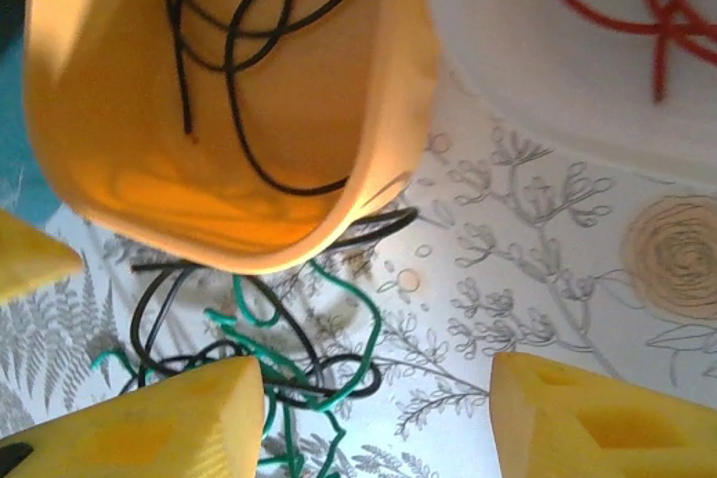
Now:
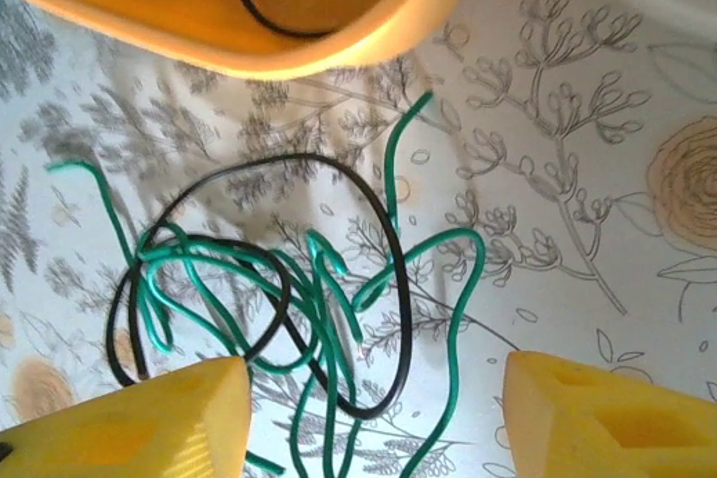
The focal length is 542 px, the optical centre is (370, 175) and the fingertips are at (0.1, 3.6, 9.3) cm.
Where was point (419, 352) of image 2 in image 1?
[448, 425]
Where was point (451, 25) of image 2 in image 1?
[433, 135]
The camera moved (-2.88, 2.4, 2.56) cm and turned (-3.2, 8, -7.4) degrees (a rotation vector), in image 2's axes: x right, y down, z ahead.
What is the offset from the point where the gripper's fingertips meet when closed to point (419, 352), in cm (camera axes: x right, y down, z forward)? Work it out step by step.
In image 1: (448, 425)
Lens distortion: small
With the camera's turn undone = (448, 425) rotated by (3.2, -8, 7.4) degrees = (341, 391)
Parallax in x = 341 − 419 = -78 px
Pixels from centre = 341 − 370 = -29 px
Depth = (focal length × move right − pixels from centre × move ahead) / parallax = (542 × (-2.88) − (-29) × 2.56) / (-78) = (-1560.96 − (-74.24)) / (-78) = -1486.72 / (-78) = 19.1 cm
Right of the camera = (x − centre x) × depth / focal length = (419 − 370) × 19.1 / 542 = 1.7 cm
Down from the camera = (y − centre y) × depth / focal length = (352 − 175) × 19.1 / 542 = 6.2 cm
Offset = (right, down, depth) − fingertips = (1.7, 6.2, 19.1) − (0.1, 3.6, 9.3) = (1.6, 2.6, 9.8) cm
Between the fingers? no
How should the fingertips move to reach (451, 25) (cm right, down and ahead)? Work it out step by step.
In image 1: (433, 135)
Lens distortion: small
With the camera's turn undone = (433, 135) rotated by (3.2, -8, 7.4) degrees = (364, 108)
Parallax in x = 364 − 451 = -87 px
Pixels from centre = 364 − 370 = -6 px
Depth = (focal length × move right − pixels from centre × move ahead) / parallax = (542 × (-2.88) − (-6) × 2.56) / (-87) = (-1560.96 − (-15.36)) / (-87) = -1545.6 / (-87) = 17.8 cm
Right of the camera = (x − centre x) × depth / focal length = (451 − 370) × 17.8 / 542 = 2.7 cm
Down from the camera = (y − centre y) × depth / focal length = (25 − 175) × 17.8 / 542 = -4.9 cm
Offset = (right, down, depth) − fingertips = (2.7, -4.9, 17.8) − (0.1, 3.6, 9.3) = (2.6, -8.5, 8.5) cm
Between the fingers? no
